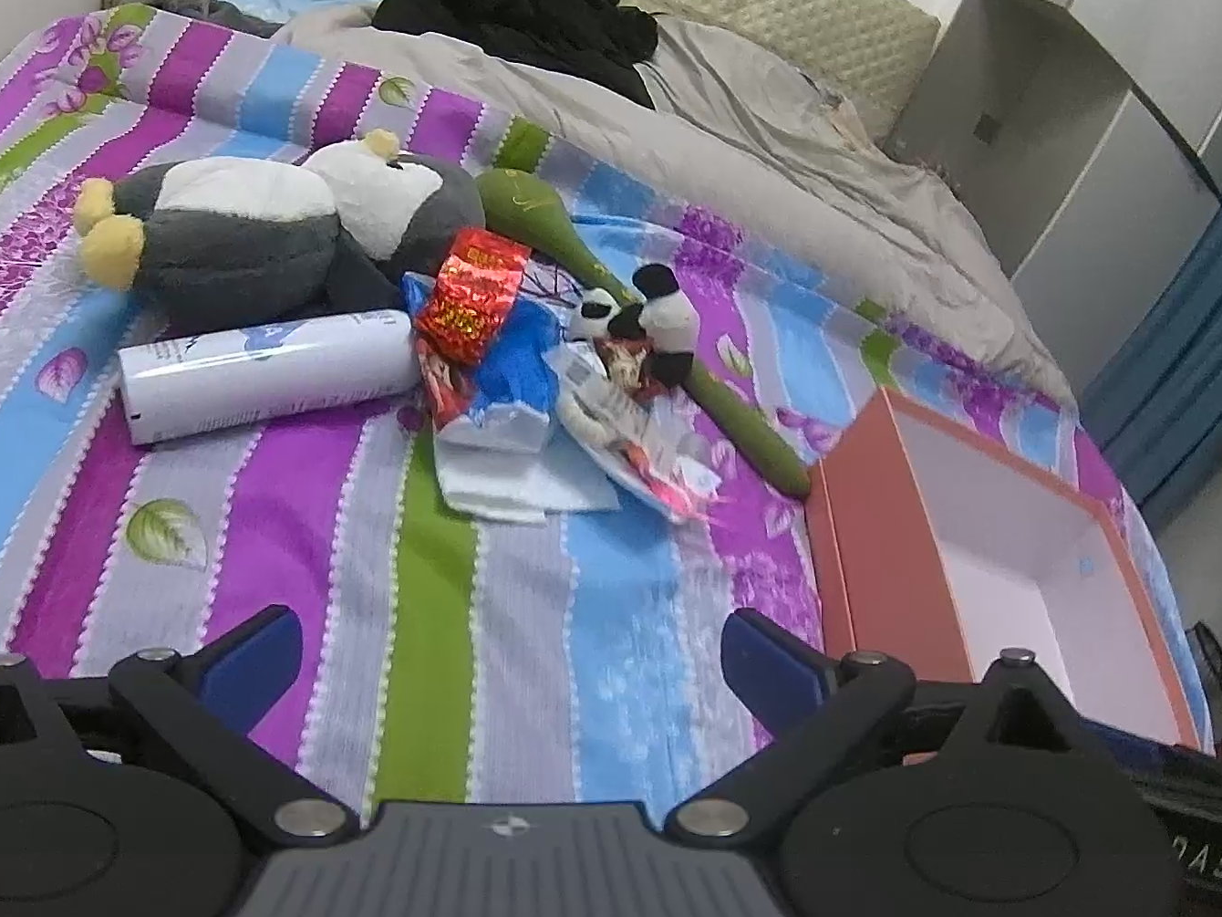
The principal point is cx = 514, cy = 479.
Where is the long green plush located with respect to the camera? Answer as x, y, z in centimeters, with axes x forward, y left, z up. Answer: (64.9, -0.8, 25.0)
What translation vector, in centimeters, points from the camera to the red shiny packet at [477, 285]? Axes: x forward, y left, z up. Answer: (47.9, 2.7, 12.4)
